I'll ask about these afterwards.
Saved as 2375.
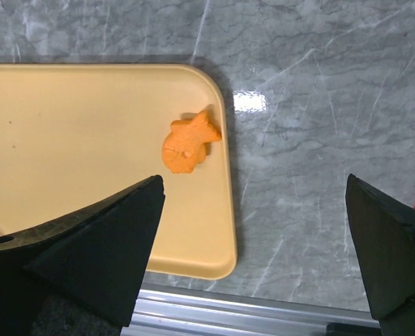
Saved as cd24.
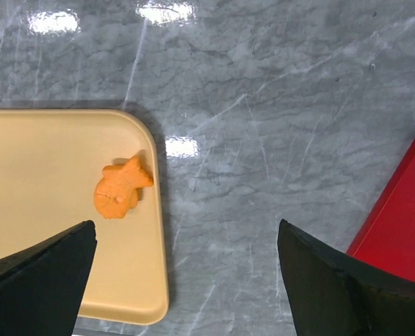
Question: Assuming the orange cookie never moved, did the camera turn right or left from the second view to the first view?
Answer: left

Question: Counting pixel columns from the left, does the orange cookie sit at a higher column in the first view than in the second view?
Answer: yes

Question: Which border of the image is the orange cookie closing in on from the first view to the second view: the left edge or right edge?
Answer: left edge

